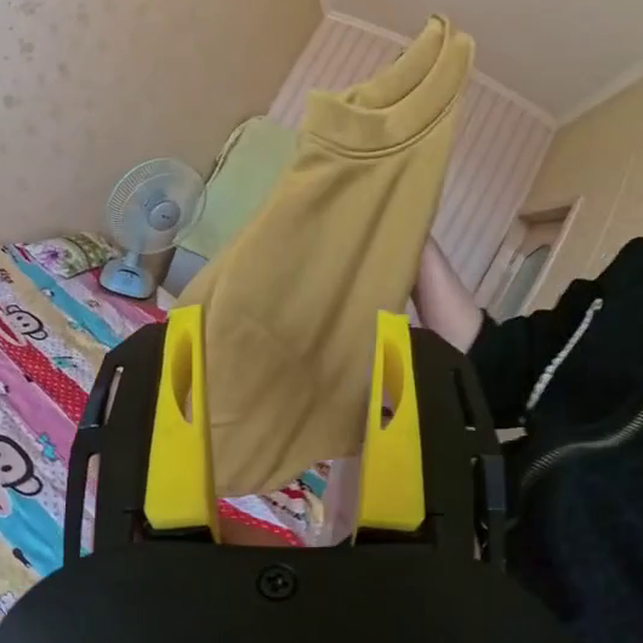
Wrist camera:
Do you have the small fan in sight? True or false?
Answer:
true
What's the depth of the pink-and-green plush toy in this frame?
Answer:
This image doesn't seem to have a pink-and-green plush toy in it.
